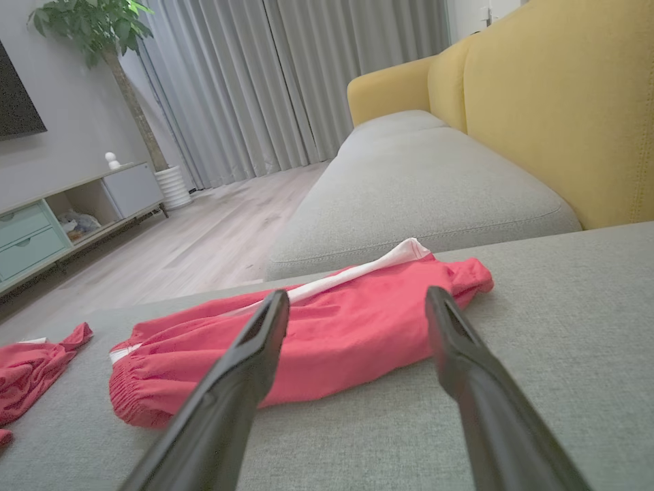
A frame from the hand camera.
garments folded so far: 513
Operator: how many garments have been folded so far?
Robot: 513 garments
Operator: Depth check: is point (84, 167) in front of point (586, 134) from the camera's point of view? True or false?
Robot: false
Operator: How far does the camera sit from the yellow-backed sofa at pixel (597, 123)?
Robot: ~472 millimetres
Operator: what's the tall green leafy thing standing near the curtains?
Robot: a potted plant
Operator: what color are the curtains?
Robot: the curtains are grey.
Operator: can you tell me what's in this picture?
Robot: two gripper fingers reach toward a piece of red clothing with a white stripe on a grey sofa, with a cabinet, a plant and curtains in the background.
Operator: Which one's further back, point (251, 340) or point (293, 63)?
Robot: point (293, 63)
